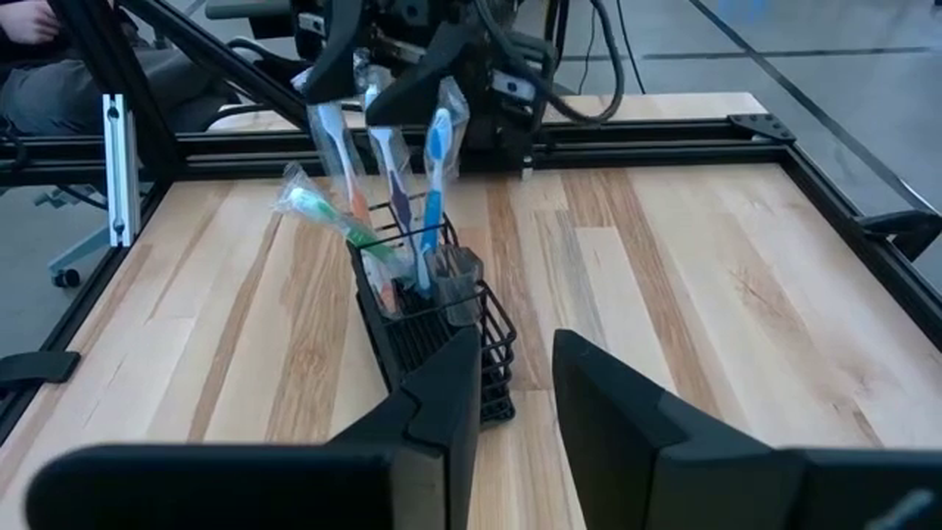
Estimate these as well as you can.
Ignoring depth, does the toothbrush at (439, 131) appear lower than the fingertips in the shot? no
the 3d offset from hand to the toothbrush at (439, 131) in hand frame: 2.9 cm left, 3.1 cm up and 19.2 cm forward
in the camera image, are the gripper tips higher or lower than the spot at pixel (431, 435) higher
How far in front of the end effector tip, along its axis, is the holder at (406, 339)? around 19.2 cm
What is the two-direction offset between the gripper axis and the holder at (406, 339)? 5.5 cm left and 10.6 cm down
